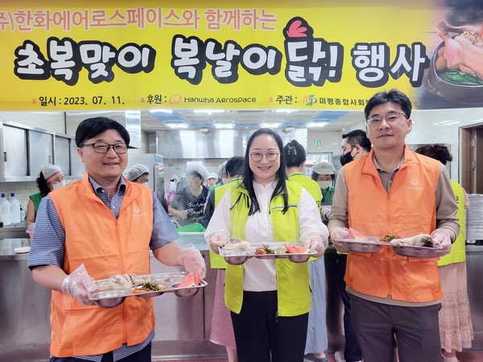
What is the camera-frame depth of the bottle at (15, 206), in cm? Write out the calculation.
Edges: (13, 192), (16, 223)
Physical span across the line of sight ≈ 30.7 cm
Span in the image = √((16 - 13)² + (223 - 192)²) = 31 px
Focal length ≈ 330 px
Depth = focal length · physical span / span in the image = 330 · 30.7 / 31 = 326.8 cm
